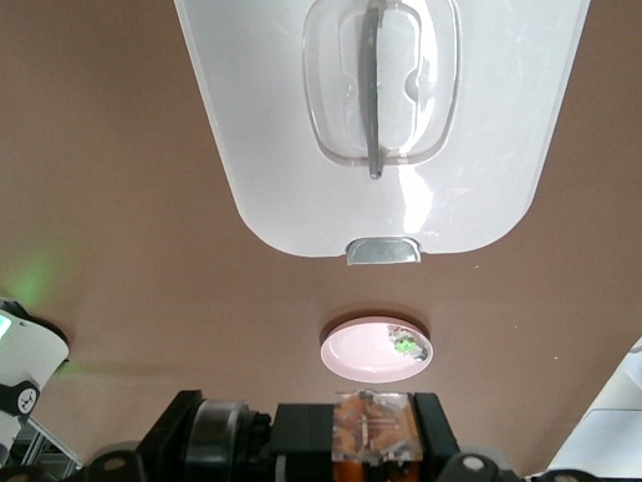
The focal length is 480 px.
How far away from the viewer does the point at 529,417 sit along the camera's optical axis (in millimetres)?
971

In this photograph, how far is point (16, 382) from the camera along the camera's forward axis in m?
0.748

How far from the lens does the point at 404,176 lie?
14.11 inches

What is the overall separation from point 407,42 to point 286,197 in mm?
146

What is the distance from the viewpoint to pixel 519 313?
71.6 cm

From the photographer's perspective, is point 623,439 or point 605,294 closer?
point 605,294

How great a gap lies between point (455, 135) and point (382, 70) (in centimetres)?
7.1

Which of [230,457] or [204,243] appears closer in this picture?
[230,457]

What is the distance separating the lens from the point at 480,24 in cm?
27.7

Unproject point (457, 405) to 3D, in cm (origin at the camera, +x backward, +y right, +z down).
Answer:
(-94.4, 27.1, 32.7)

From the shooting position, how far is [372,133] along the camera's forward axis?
1.058 ft

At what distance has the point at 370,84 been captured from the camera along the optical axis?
11.73 inches

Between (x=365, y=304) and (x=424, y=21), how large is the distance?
49.7cm

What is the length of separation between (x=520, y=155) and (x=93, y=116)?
42.5cm

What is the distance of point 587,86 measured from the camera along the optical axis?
453 mm

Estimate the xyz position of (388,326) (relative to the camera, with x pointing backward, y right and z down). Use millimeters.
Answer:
(-744, 106, 133)

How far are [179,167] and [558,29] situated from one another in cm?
41.1

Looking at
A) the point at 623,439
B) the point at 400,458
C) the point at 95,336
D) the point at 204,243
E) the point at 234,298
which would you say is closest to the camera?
the point at 400,458

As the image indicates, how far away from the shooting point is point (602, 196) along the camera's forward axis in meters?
0.547

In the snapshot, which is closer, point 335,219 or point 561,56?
point 561,56

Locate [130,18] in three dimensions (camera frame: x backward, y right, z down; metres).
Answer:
(-0.437, -0.171, -0.200)

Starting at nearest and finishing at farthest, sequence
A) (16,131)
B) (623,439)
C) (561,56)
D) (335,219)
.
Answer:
(561,56) < (335,219) < (16,131) < (623,439)

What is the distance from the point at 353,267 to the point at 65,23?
42.3 cm
